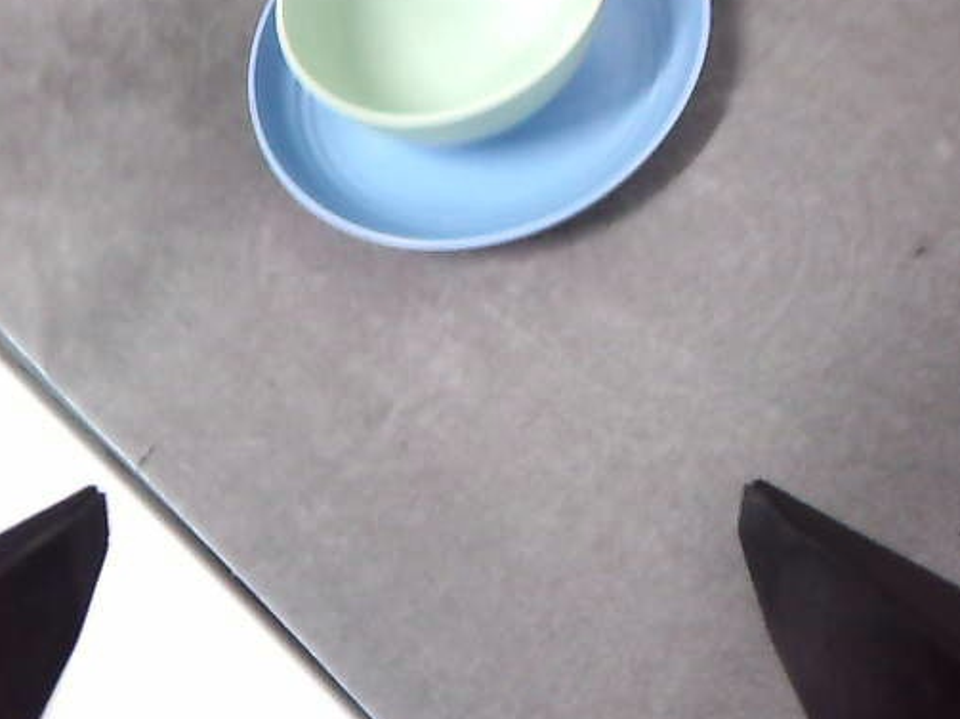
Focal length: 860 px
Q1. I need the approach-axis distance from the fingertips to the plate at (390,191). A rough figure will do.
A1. I'd say 27 centimetres.

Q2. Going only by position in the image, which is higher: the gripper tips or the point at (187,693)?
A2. The gripper tips are higher in the image.

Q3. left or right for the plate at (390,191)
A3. Left, no doubt.

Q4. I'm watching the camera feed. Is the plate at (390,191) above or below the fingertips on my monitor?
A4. In the picture, the plate at (390,191) is above the fingertips.

